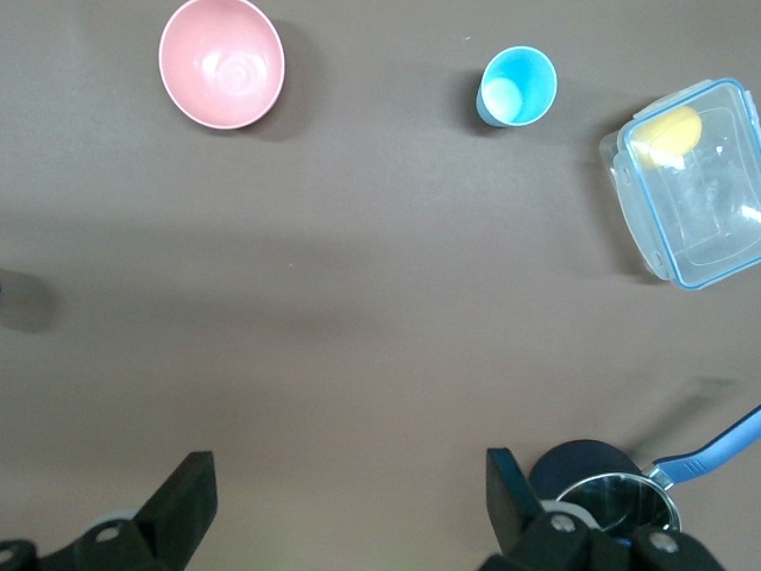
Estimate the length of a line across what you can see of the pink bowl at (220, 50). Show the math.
Real size ≈ 13.2 cm
Edge pixels: (159, 64), (283, 64)
Size in the image = 283 - 159 = 124 px
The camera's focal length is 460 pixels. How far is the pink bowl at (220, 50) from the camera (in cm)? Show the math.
Depth = focal length × real size / size in the image = 460 × 13.2 / 124 = 49.0 cm
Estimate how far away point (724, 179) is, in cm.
50.4
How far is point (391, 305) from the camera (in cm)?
58.6
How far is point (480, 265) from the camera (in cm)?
57.5
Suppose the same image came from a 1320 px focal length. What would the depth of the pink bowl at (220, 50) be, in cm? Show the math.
Depth = focal length × real size / size in the image = 1320 × 13.2 / 124 = 140.5 cm
